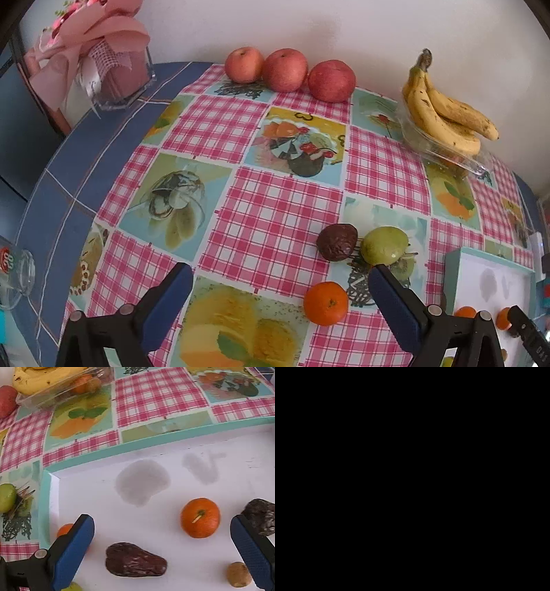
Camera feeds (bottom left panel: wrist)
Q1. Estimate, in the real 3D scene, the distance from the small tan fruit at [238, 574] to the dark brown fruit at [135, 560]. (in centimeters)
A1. 8.5 centimeters

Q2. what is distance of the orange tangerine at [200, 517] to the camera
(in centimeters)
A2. 12.9 centimeters

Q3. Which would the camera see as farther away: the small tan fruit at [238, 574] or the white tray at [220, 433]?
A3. the white tray

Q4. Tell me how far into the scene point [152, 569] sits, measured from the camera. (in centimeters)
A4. 13.2 centimeters

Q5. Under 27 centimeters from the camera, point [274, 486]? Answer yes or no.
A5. yes

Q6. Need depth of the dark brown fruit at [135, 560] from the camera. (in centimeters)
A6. 13.2 centimeters

